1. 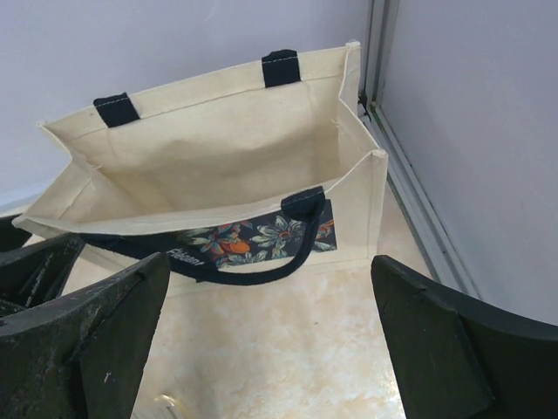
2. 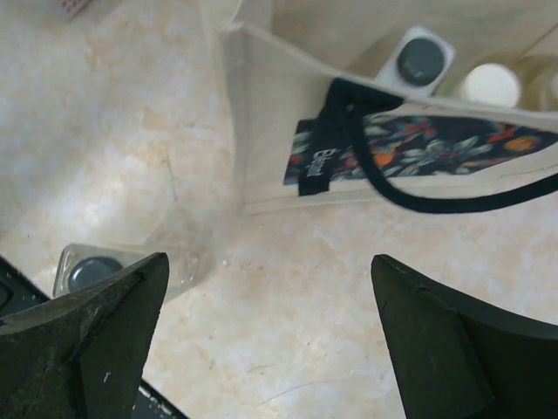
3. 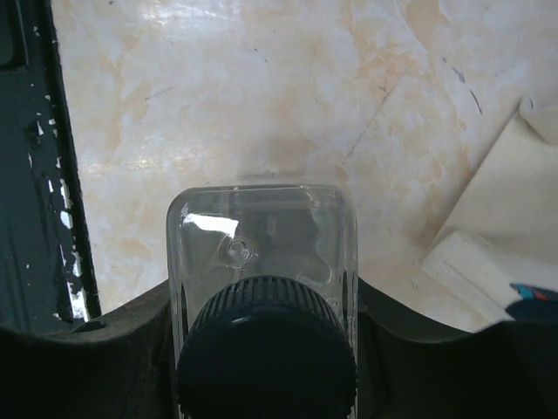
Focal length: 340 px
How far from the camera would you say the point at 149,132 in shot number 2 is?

That's 16.9 in.

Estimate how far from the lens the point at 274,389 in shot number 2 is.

It's roughly 15.8 in from the lens.

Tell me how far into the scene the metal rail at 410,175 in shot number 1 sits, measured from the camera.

The metal rail at 410,175 in shot number 1 sits about 22.7 in away.

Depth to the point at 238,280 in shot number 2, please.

The point at 238,280 in shot number 2 sits about 16.3 in away.

